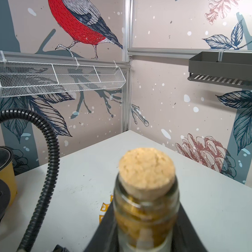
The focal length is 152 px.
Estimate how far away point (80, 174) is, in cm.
53.4
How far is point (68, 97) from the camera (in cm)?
64.7
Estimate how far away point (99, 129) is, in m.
0.81
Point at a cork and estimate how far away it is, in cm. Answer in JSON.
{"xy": [146, 169], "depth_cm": 6.0}
